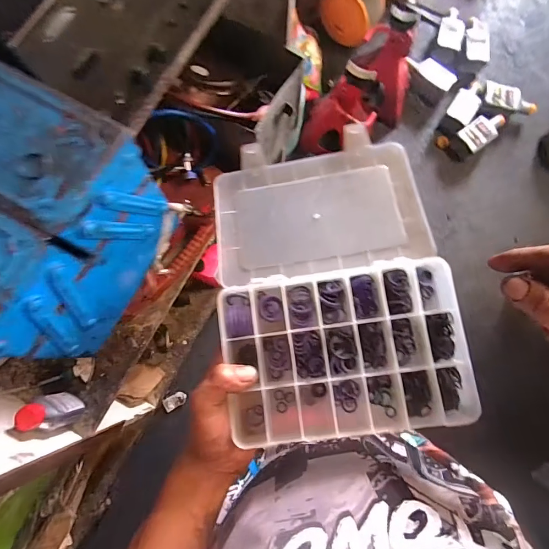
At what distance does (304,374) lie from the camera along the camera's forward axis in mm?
324

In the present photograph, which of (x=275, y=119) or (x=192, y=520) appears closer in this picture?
(x=192, y=520)

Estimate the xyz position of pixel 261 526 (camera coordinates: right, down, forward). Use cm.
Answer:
(-1.0, 18.1, 26.1)

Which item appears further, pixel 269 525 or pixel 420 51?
pixel 420 51

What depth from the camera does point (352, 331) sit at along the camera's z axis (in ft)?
0.996

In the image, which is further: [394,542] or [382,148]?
[382,148]

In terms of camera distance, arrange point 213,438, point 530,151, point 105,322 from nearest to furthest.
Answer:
point 213,438 → point 105,322 → point 530,151

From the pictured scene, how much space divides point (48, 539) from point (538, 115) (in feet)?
6.321

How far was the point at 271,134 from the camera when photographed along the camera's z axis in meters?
0.775

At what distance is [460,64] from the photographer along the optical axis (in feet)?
4.551

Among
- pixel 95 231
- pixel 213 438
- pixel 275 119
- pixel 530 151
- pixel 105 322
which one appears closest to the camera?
pixel 95 231

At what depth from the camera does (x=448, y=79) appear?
1.374 meters

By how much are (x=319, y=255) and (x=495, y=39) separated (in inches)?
66.03

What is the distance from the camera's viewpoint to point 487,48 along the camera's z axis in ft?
4.617

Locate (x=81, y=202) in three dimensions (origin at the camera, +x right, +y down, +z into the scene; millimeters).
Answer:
(-118, -44, 223)

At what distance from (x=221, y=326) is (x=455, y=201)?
1.342 metres

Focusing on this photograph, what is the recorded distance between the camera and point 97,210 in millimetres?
240

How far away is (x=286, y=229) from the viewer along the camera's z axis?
0.364 m

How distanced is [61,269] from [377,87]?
1409mm

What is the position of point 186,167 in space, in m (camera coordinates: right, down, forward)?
(-0.185, -0.224, 0.759)

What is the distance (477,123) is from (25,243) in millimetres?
1548

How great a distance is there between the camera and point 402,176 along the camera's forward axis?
1.186 ft

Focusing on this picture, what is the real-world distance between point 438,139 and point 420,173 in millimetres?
141
